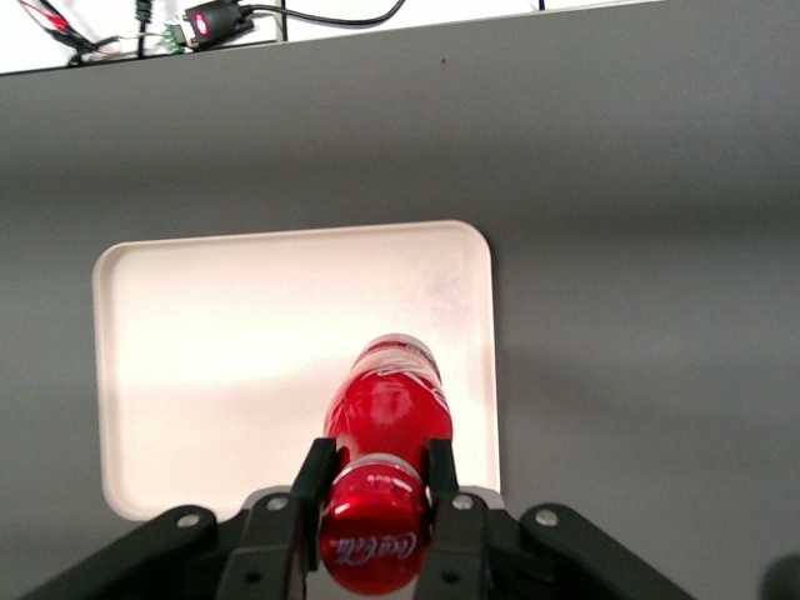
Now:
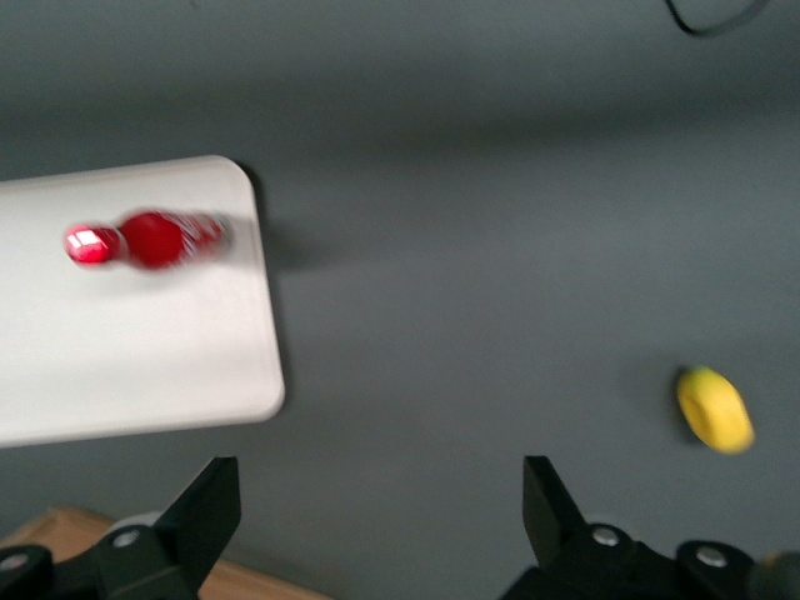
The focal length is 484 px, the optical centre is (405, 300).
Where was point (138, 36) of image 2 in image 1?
[385, 99]
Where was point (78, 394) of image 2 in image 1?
[265, 478]
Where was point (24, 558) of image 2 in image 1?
on the gripper
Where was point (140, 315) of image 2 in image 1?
hidden
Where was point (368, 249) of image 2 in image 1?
[620, 341]
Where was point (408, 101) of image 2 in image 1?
[681, 177]
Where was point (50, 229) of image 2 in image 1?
[264, 293]
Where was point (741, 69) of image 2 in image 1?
out of view
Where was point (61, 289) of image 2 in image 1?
[266, 359]
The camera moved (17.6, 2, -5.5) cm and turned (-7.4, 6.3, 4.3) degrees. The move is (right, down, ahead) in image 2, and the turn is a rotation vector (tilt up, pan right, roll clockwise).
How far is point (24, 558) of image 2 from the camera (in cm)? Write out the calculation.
In image 1: it moves with the camera, so can't triangulate
Depth by eye ≈ 9.1 cm
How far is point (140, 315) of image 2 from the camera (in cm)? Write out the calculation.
In image 1: hidden, so can't triangulate
Depth by eye ≈ 49.3 cm
